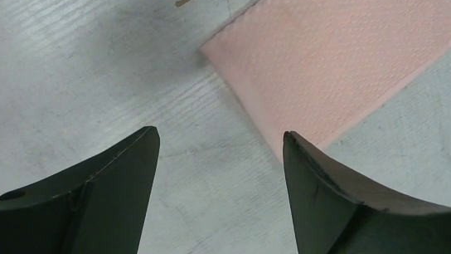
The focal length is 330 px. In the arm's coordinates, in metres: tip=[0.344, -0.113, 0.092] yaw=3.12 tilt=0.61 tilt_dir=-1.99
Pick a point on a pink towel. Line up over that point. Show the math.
Pink towel: at (321, 51)
Where the gripper would land: (194, 88)
Error right in the picture ≈ 0.094 m
Error up in the picture ≈ 0.021 m
Picture right, in the arm's axes = (cos(yaw), sin(yaw)) = (cos(3.12), sin(3.12)) = (-1.000, 0.022)
Picture up, in the arm's axes = (-sin(yaw), cos(yaw)) = (-0.022, -1.000)
Move = error right × picture right + error up × picture up = 0.094 × (-1.000, 0.022) + 0.021 × (-0.022, -1.000) = (-0.094, -0.019) m
New position = tip + move = (0.344, -0.113) + (-0.094, -0.019) = (0.250, -0.132) m
Length of the move = √((-0.094)² + (-0.019)²) = 0.096 m
Lined up to begin with (within 0.02 m)? 0.096 ≥ 0.02, so no
